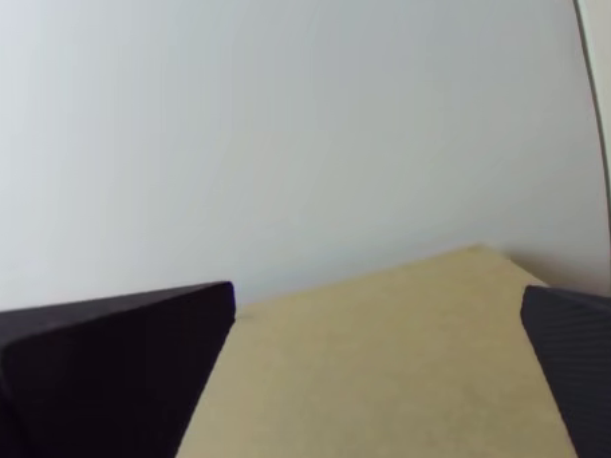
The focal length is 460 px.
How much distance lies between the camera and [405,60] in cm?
56.1

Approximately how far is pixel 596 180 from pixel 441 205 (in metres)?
0.272

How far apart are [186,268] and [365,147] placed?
287 millimetres

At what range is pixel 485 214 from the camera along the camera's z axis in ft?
2.022

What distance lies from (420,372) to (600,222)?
1.627ft

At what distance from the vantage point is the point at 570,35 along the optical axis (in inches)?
22.09

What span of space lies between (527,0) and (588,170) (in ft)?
0.923

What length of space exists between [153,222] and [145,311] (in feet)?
1.788

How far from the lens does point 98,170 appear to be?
57.3cm

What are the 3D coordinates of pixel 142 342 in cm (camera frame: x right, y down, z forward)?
(-2.9, 2.0, 7.6)

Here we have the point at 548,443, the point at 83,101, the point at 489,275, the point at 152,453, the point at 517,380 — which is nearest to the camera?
the point at 152,453

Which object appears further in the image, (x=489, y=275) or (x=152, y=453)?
(x=489, y=275)

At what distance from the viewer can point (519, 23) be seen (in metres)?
0.554

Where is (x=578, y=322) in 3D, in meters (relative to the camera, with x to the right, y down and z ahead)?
(0.051, 0.019, 0.076)

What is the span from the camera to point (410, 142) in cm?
58.6

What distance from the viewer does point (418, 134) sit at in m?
0.584

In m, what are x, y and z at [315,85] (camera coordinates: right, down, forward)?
(0.010, -0.181, 0.562)

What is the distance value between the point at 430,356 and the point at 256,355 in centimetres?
17.1

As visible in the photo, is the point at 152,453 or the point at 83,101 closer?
the point at 152,453

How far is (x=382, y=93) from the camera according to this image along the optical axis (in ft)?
1.867

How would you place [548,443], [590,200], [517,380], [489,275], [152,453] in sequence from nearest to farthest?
[152,453], [548,443], [517,380], [489,275], [590,200]

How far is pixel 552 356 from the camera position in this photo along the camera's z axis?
87 millimetres

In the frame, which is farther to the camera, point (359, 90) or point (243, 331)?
point (359, 90)
